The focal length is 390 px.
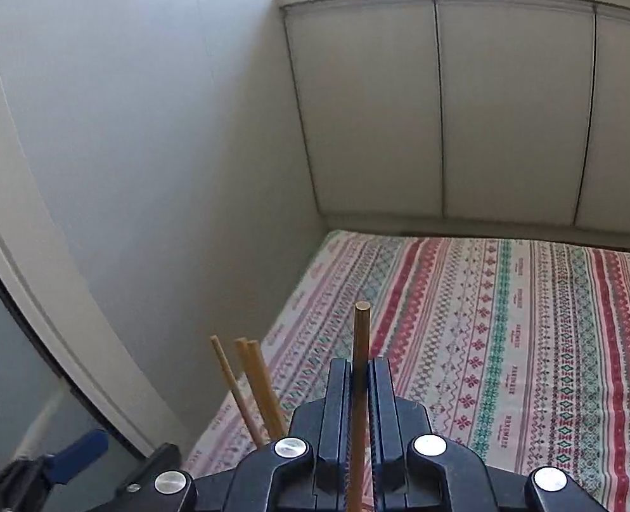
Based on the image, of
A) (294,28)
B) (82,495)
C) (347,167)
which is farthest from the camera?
(347,167)

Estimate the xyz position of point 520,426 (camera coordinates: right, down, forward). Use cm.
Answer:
(21.6, 18.3, 34.4)

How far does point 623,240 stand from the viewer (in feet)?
3.024

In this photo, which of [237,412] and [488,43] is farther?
[488,43]

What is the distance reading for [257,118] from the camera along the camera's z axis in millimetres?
884

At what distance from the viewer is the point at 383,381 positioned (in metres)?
0.105

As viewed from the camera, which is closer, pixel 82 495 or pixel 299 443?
pixel 299 443

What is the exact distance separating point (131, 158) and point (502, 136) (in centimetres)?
86.6

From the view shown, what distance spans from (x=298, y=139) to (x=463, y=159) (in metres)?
0.469

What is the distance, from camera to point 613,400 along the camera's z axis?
1.072ft

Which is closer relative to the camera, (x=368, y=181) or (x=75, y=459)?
(x=75, y=459)

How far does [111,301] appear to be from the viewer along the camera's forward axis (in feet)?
1.761

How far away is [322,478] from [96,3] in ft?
2.088

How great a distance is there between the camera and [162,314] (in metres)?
0.645

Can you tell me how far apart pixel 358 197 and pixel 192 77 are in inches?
26.18

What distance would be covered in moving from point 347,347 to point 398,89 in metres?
0.733

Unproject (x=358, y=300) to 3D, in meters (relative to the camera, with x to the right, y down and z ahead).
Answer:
(0.062, 0.064, 0.553)

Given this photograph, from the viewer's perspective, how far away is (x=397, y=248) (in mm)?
634

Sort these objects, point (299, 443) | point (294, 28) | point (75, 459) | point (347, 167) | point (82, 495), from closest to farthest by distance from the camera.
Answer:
point (299, 443) < point (75, 459) < point (82, 495) < point (294, 28) < point (347, 167)

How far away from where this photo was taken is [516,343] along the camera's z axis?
1.423 feet

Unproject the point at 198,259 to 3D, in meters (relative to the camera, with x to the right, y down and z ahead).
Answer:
(-0.228, 0.006, 0.735)

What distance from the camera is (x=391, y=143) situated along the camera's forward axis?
3.408 feet

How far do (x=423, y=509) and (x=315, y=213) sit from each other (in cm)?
120.3
